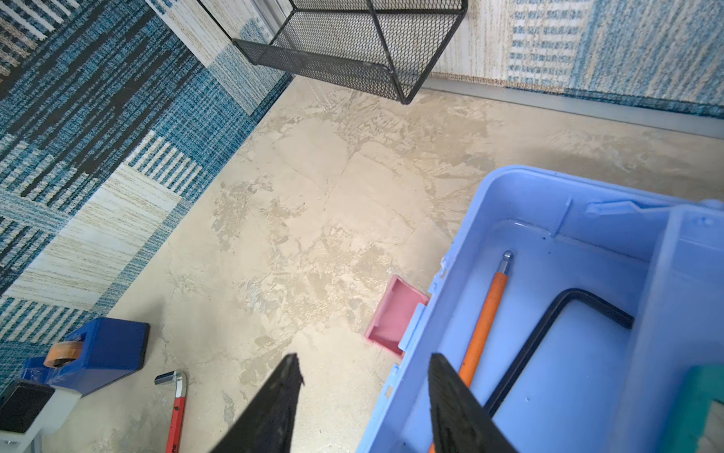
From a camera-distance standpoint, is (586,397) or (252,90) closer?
(586,397)

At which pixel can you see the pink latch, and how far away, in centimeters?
(392,315), 19.5 centimeters

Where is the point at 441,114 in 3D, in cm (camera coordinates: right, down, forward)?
(10.4, -13.6, 34.2)

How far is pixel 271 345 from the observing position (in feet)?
1.00

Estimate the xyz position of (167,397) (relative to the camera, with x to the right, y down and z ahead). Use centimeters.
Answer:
(-24.1, 19.8, 33.3)

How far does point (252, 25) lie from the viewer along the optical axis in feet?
1.66

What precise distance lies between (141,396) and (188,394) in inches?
3.43

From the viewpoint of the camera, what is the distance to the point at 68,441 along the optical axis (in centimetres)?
37.0

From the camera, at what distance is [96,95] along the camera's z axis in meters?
0.40

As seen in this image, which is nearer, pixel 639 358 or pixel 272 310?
pixel 639 358

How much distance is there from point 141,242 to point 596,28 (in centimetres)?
73.2

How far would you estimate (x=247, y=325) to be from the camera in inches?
12.98

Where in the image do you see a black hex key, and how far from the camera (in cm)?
[532, 339], 20.4 cm

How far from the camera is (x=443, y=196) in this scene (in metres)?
0.29

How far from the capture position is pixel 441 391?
0.262 ft

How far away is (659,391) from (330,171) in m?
0.35

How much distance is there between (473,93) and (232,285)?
0.41 metres

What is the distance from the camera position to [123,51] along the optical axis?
400mm

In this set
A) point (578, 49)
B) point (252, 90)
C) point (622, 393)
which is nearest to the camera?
point (622, 393)
